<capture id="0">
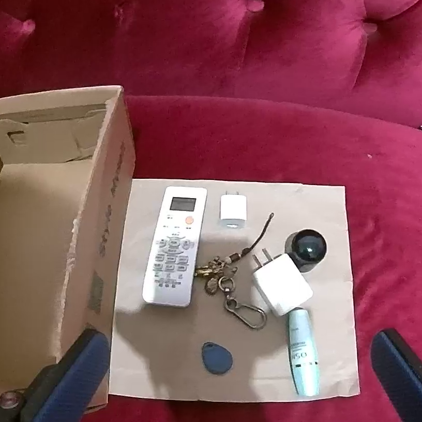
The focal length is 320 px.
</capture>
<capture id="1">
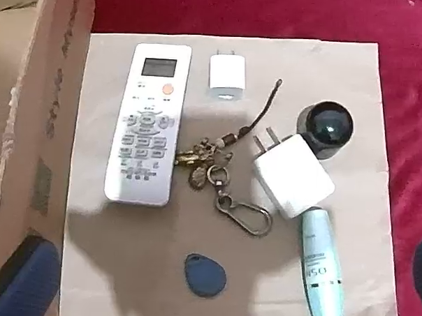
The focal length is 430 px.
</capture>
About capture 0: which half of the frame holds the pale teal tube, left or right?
Right.
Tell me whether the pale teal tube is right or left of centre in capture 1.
Right.
